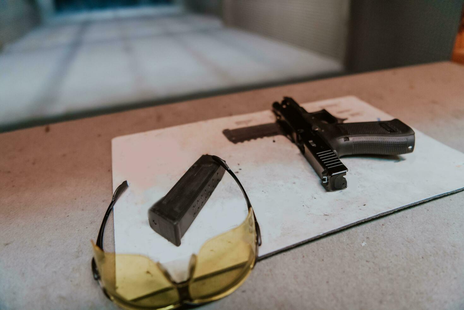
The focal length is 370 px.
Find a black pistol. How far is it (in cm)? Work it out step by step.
Location: (330, 139)
Edges: (225, 129), (413, 147)
Span in the image = √((413 − 225)² + (147 − 129)²) = 189 px
Actual span ≈ 20.1 cm
Depth = focal length × actual span ÷ span in the image = 370 × 20.1 ÷ 189 = 39.3 cm
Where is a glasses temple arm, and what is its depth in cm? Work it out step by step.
Location: (104, 223)
Edges: (93, 277), (124, 181)
Span in the image = √((124 − 93)² + (277 − 181)²) = 101 px
Actual span ≈ 9.3 cm
Depth = focal length × actual span ÷ span in the image = 370 × 9.3 ÷ 101 = 34.1 cm
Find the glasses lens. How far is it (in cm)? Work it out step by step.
Location: (224, 262)
Edges: (195, 301), (253, 216)
Span in the image = √((253 − 195)² + (301 − 216)²) = 103 px
Actual span ≈ 8.0 cm
Depth = focal length × actual span ÷ span in the image = 370 × 8.0 ÷ 103 = 28.7 cm
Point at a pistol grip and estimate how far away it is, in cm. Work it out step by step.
Location: (374, 138)
Edges: (330, 141), (413, 137)
Span in the image = √((413 − 330)² + (141 − 137)²) = 83 px
Actual span ≈ 8.8 cm
Depth = focal length × actual span ÷ span in the image = 370 × 8.8 ÷ 83 = 39.2 cm
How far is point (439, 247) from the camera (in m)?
0.310
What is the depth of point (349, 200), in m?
0.354
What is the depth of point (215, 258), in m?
0.292
